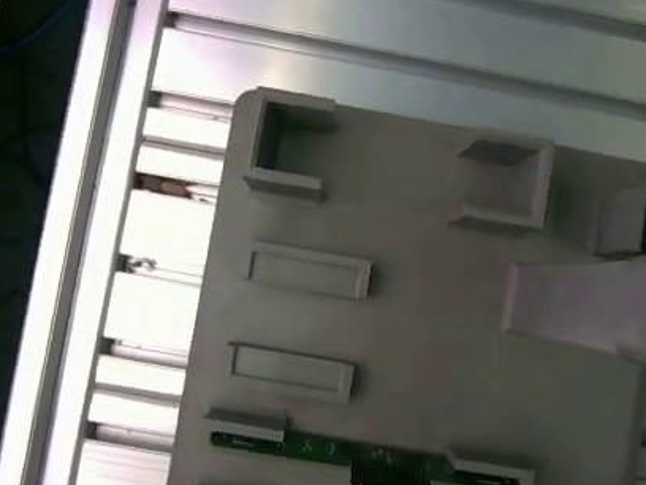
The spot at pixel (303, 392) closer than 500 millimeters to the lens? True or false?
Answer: true
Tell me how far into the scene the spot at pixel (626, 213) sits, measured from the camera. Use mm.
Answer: 267 millimeters
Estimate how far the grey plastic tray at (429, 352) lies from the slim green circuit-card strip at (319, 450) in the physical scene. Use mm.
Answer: 68 millimeters
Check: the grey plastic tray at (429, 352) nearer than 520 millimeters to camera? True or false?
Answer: true
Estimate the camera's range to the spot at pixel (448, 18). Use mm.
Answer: 307 millimeters
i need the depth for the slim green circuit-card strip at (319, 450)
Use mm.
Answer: 277 millimeters
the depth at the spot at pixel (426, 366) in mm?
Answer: 292 millimeters
